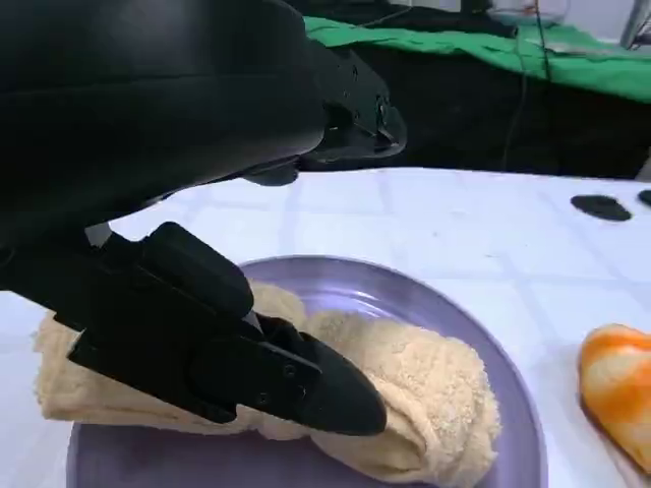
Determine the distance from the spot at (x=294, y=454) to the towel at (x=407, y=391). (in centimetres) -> 7.1
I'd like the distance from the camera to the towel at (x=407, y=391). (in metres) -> 0.137
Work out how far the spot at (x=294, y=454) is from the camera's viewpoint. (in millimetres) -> 175
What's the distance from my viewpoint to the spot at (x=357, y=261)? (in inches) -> 10.3
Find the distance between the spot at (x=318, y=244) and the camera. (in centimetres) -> 32.8
